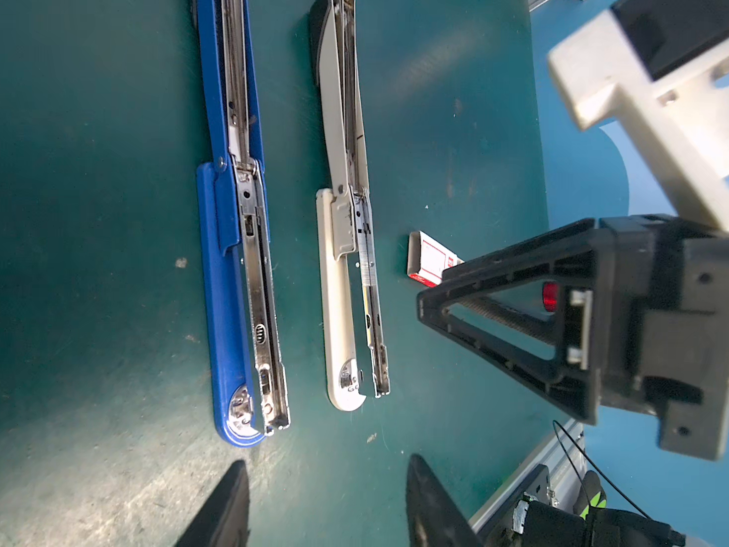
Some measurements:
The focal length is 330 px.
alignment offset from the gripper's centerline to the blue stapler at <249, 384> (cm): left by 4, down by 4
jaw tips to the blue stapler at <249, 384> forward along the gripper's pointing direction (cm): 7
